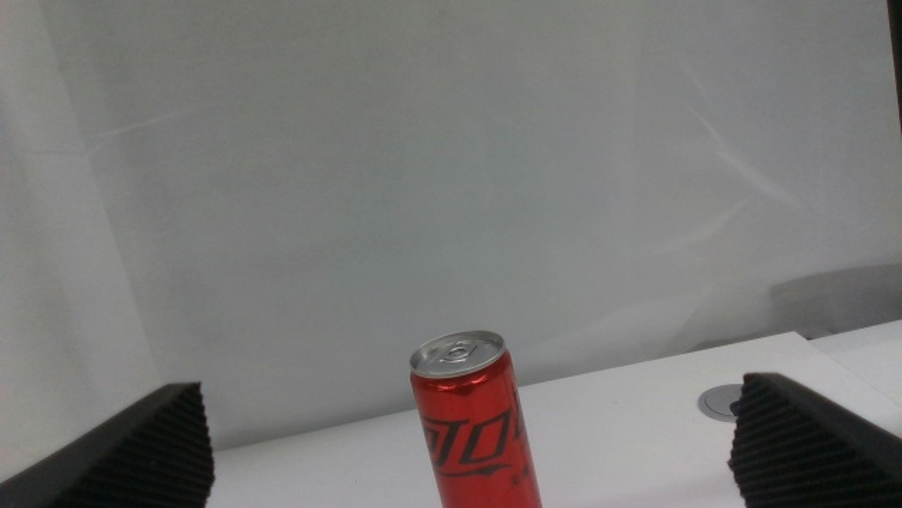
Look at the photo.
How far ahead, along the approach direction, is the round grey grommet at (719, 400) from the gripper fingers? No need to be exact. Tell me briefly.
339 millimetres in the pointing direction.
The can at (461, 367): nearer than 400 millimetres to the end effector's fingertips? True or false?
True
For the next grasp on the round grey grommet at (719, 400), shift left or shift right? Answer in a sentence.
That's right.
